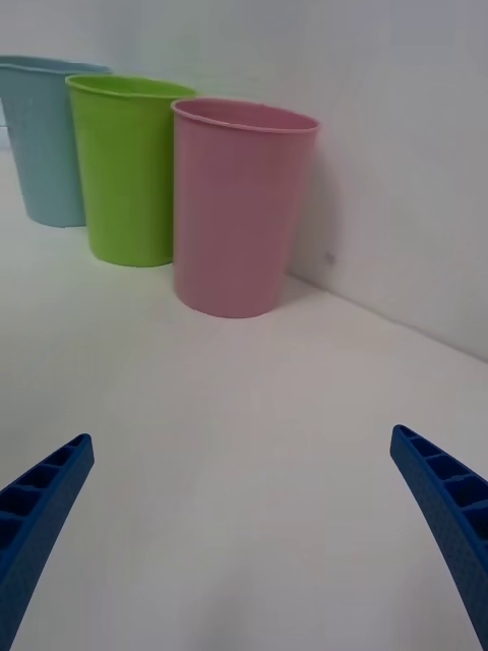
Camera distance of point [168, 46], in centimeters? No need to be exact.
about 57 centimeters

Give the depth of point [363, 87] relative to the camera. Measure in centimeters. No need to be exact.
about 45 centimeters

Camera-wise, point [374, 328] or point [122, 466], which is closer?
point [122, 466]

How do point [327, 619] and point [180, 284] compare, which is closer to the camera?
point [327, 619]

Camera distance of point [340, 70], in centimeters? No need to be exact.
about 46 centimeters

